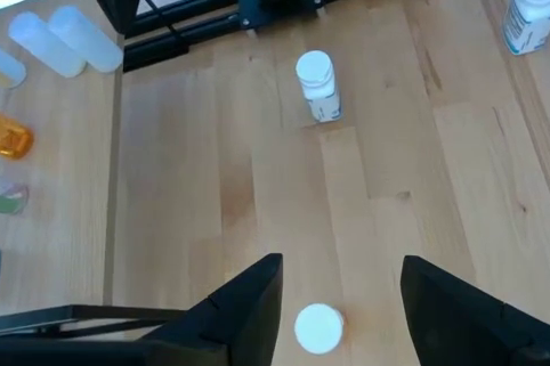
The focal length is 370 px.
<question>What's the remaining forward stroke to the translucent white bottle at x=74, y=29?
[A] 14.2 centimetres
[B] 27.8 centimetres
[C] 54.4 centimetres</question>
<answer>B</answer>
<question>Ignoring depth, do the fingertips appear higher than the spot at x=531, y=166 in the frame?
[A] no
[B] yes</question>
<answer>A</answer>
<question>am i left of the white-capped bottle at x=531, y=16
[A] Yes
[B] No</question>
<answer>A</answer>
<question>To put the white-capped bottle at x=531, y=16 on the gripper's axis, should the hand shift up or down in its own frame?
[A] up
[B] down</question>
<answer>A</answer>
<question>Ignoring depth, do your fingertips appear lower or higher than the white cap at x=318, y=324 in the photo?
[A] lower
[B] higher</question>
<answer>B</answer>
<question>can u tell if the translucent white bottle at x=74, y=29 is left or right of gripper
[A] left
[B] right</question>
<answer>A</answer>
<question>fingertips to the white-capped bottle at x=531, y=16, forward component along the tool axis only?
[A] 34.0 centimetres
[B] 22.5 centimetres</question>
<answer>A</answer>
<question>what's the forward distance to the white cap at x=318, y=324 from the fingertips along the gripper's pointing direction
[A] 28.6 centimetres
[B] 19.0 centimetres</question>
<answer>B</answer>
